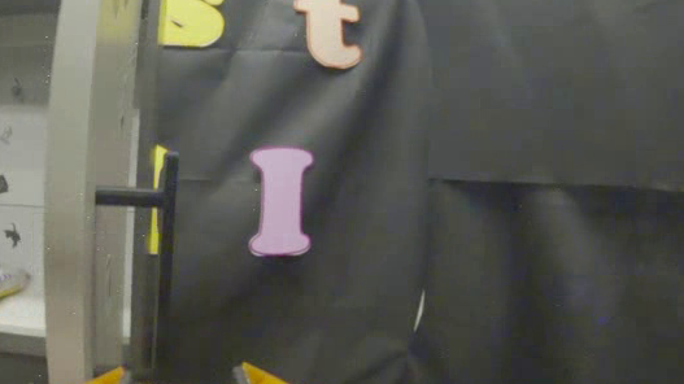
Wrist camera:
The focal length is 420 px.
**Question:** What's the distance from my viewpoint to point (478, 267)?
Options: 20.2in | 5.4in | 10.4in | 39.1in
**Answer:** 39.1in

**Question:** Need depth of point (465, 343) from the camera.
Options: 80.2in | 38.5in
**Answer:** 38.5in

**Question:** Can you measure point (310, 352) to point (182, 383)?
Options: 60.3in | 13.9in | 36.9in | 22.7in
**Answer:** 13.9in

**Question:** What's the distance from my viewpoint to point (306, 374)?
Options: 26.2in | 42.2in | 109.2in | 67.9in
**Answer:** 42.2in

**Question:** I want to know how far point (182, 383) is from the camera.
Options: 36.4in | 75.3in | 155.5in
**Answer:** 36.4in

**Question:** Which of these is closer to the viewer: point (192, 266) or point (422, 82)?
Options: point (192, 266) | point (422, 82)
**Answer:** point (192, 266)

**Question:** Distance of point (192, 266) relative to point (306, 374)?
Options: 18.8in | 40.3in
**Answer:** 18.8in

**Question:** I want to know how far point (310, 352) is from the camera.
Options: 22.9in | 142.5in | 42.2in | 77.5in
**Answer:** 42.2in

